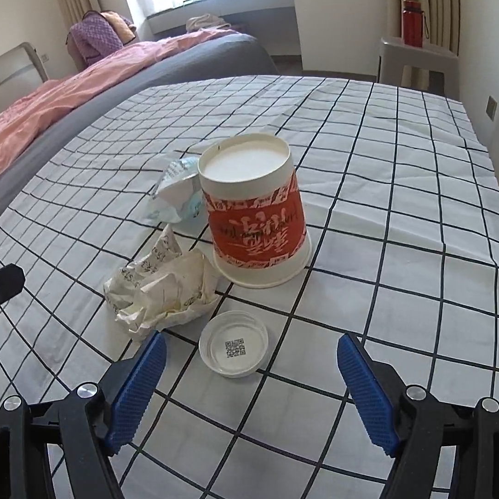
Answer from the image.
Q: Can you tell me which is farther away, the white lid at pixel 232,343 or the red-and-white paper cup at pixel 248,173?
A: the white lid
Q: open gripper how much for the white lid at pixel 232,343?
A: 4.1 cm
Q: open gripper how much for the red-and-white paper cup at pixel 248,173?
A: 5.5 cm
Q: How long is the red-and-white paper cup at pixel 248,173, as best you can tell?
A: 9.8 cm
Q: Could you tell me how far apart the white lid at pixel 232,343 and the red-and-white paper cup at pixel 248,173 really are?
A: 9.9 cm
